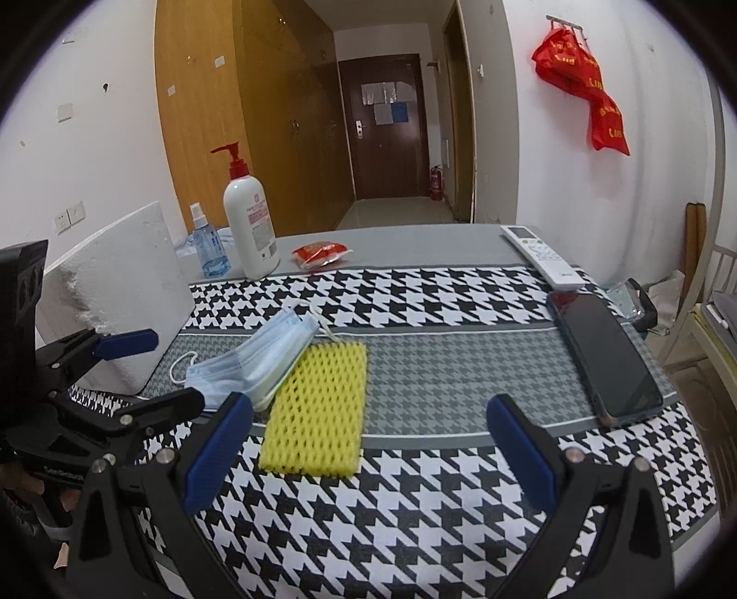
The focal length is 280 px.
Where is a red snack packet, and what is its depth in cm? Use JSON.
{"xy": [311, 256], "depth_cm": 37.1}
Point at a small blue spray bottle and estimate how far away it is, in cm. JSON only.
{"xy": [211, 252], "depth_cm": 40.4}
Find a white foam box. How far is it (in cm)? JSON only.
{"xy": [131, 290], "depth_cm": 21.9}
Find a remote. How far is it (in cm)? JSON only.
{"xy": [556, 271], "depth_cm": 28.3}
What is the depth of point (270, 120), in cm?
131.9
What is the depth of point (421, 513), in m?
0.129
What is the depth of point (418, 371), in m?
0.219
